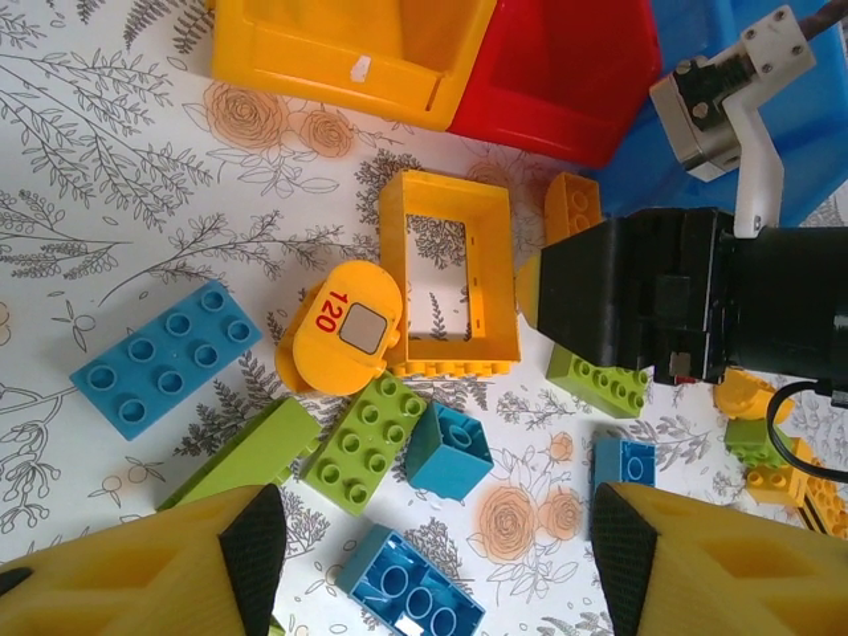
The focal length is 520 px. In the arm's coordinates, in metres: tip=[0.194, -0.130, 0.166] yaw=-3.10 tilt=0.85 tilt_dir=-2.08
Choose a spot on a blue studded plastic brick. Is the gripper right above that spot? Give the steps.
Blue studded plastic brick: pixel (134, 383)
Where the gripper would land: (272, 478)
Gap right in the picture ≈ -0.050 m
Gap up in the picture ≈ 0.035 m
Picture right, in the arm's axes = (cos(yaw), sin(yaw)) = (cos(-3.10), sin(-3.10)) = (-0.999, -0.042)
Picture up, in the arm's axes = (-sin(yaw), cos(yaw)) = (0.042, -0.999)
Move = gap right × picture right + gap up × picture up = -0.050 × (-0.999, -0.042) + 0.035 × (0.042, -0.999) = (0.051, -0.033) m
Target = tip + move = (0.194, -0.130) + (0.051, -0.033) = (0.245, -0.163) m
Distance to move = √(0.051² + (-0.033)²) = 0.061 m
Lined up (within 0.02 m)? 0.061 ≥ 0.02, so no
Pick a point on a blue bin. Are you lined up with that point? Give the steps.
Blue bin: pixel (804, 118)
Where the gripper would land: (272, 478)
Gap right in the picture ≈ 0.357 m
Gap up in the picture ≈ 0.242 m
Picture right, in the arm's axes = (cos(yaw), sin(yaw)) = (cos(-3.10), sin(-3.10)) = (-0.999, -0.042)
Picture up, in the arm's axes = (-sin(yaw), cos(yaw)) = (0.042, -0.999)
Move = gap right × picture right + gap up × picture up = 0.357 × (-0.999, -0.042) + 0.242 × (0.042, -0.999) = (-0.346, -0.257) m
Target = tip + move = (0.194, -0.130) + (-0.346, -0.257) = (-0.152, -0.387) m
Distance to move = √((-0.346)² + (-0.257)²) = 0.431 m
Lined up (within 0.02 m)? 0.431 ≥ 0.02, so no
